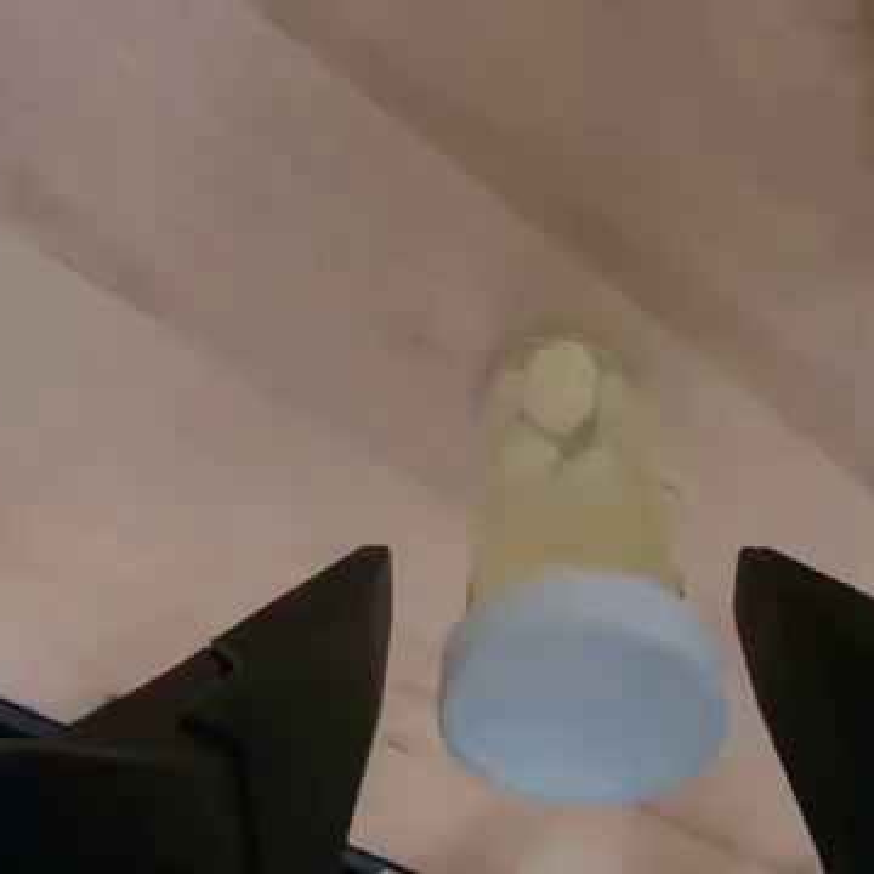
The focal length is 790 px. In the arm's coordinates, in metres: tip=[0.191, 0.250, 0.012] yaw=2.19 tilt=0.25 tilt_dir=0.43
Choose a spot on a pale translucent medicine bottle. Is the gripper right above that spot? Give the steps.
Pale translucent medicine bottle: at (583, 700)
Where the gripper would land: (571, 479)
Gap right in the image: about -0.002 m
Gap up in the image: about 0.023 m, after correcting for the viewing angle (in raw pixels, the point is below the landing spot)
Image right, in the arm's axes = (cos(yaw), sin(yaw)) = (cos(2.19), sin(2.19)) = (-0.580, 0.814)
Image up, in the arm's axes = (-sin(yaw), cos(yaw)) = (-0.814, -0.580)
Move = gap right * image right + gap up * image up = -0.002 * (-0.580, 0.814) + 0.023 * (-0.814, -0.580) = (-0.018, -0.015) m
Goal = tip + move = (0.191, 0.250) + (-0.018, -0.015) = (0.173, 0.235) m
Distance to move = sqrt((-0.018)^2 + (-0.015)^2) = 0.023 m
Lined up (within 0.02 m)? 0.023 >= 0.02, so no
